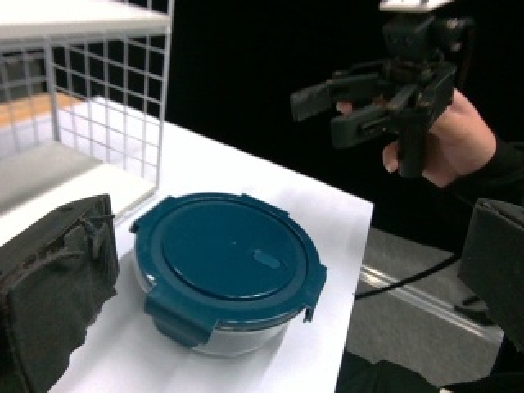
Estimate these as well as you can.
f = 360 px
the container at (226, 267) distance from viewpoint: 26.1 cm.
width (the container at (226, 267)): 13.9 cm.
